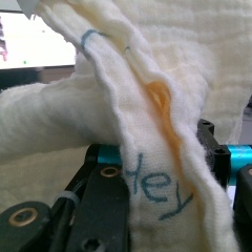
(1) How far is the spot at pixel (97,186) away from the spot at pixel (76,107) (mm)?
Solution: 35 mm.
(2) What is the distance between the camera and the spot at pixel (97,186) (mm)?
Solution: 69 mm.
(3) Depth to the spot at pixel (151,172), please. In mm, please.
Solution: 71 mm.
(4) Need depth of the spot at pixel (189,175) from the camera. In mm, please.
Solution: 70 mm.
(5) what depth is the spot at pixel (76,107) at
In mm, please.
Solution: 91 mm.
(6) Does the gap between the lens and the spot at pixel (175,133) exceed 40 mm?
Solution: Yes.
